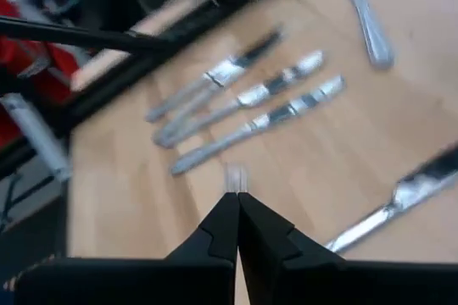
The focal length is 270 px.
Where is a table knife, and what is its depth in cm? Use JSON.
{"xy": [259, 93], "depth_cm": 32.8}
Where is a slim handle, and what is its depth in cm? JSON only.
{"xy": [378, 47], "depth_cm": 27.9}
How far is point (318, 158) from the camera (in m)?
0.254
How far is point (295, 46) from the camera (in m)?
0.340
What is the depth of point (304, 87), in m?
0.303
